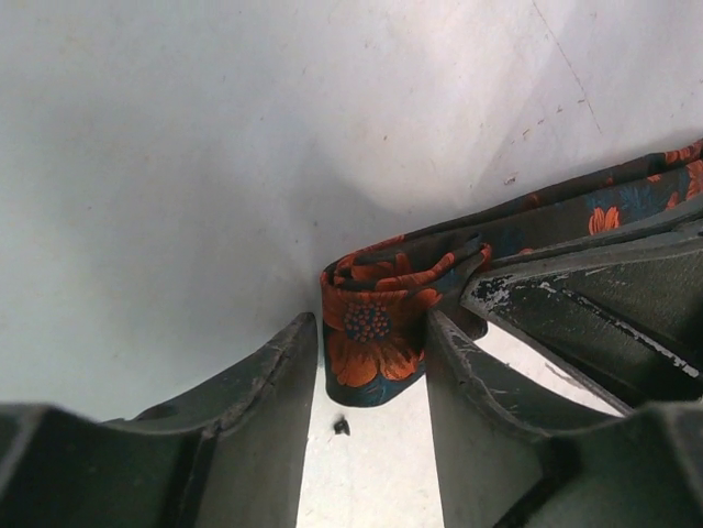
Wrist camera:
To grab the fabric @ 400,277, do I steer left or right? Right.
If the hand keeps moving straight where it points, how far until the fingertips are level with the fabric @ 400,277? 7 mm.
